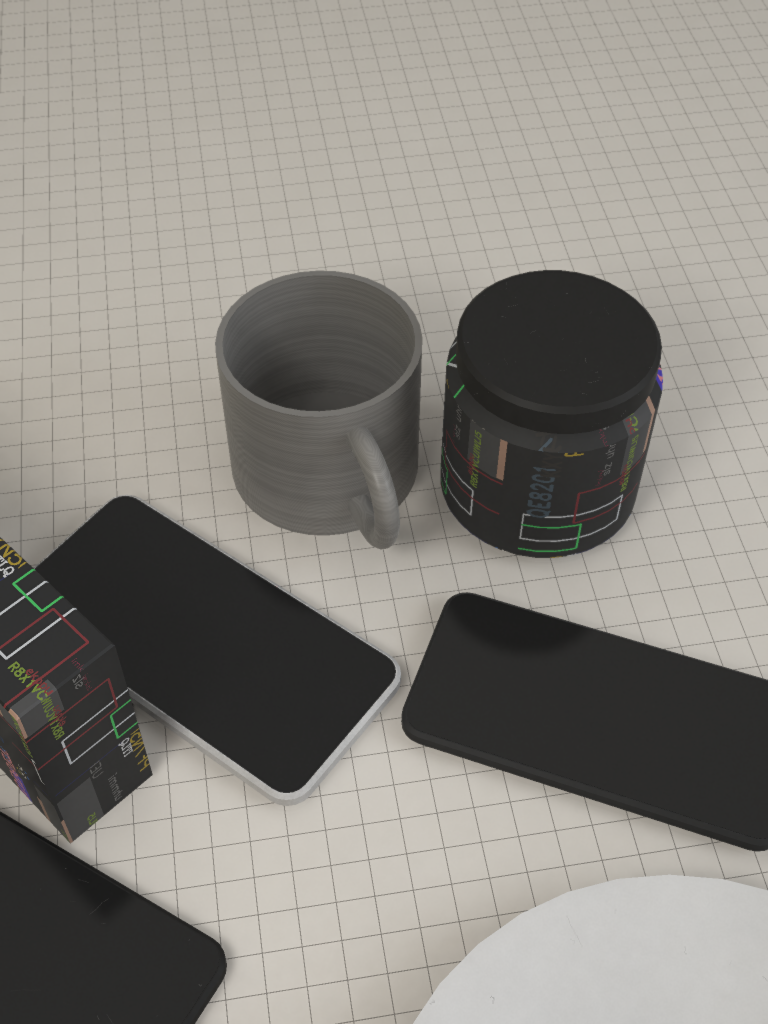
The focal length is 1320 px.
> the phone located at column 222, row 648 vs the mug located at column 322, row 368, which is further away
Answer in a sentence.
Checking the phone located at column 222, row 648 against the mug located at column 322, row 368, the farther from the camera turns out to be the mug.
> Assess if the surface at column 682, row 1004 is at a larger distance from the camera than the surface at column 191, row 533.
no
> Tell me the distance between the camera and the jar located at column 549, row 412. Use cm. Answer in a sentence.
From the lens, the jar located at column 549, row 412 is about 49.3cm away.
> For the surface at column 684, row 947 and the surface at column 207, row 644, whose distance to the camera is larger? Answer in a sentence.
Comparing how far the surface at column 684, row 947 and the surface at column 207, row 644 are from the camera, the farther is the surface at column 207, row 644.
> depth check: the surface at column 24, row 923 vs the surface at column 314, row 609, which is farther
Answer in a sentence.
Of the surface at column 24, row 923 and the surface at column 314, row 609, the one sitting further away is the surface at column 314, row 609.
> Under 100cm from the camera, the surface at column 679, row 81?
yes
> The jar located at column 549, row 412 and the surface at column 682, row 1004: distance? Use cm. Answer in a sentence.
The straight-line distance between the jar located at column 549, row 412 and the surface at column 682, row 1004 is 21.2cm.
